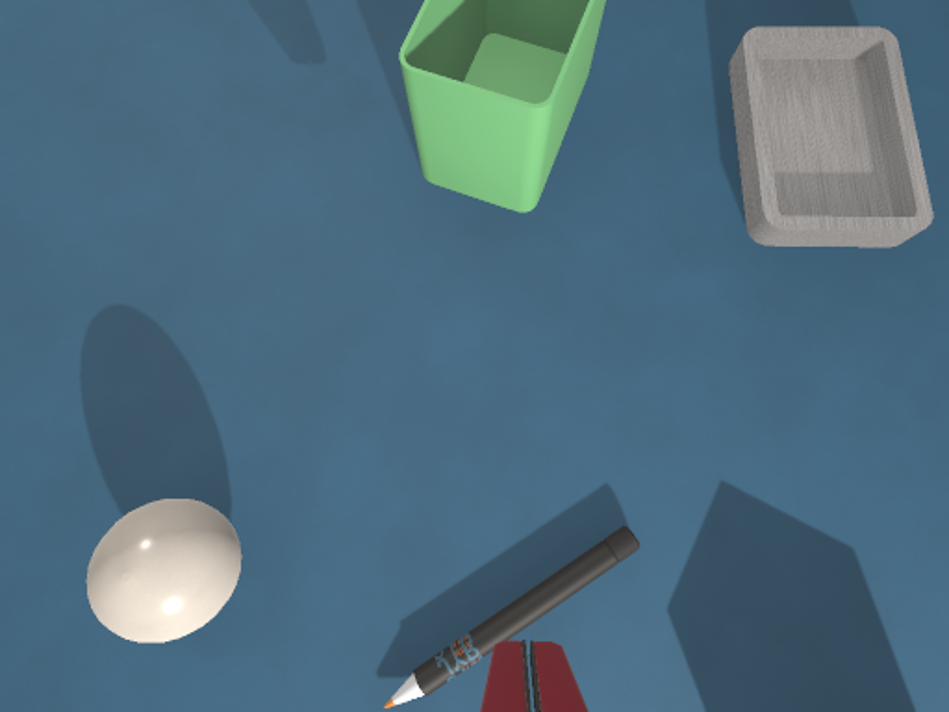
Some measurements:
The camera sees the bin at x=505, y=60 at a depth of 0.324 meters.
In the pointing direction, the distance still to close between the jaws and the ball is 0.061 meters.
The marker sits 0.240 meters from the camera.
Lining up the fingers on the tray at x=827, y=138 means moving them 0.177 meters right and 0.145 meters up.
Relative to the end effector, pixel x=929, y=0 falls on the right.
In the gripper's forward direction, the gap from the tips to the tray at x=827, y=138 measures 0.217 meters.
The end effector reaches pixel x=164, y=13 with its fingertips after moving 0.214 meters left, 0.224 meters up and 0.265 meters forward.
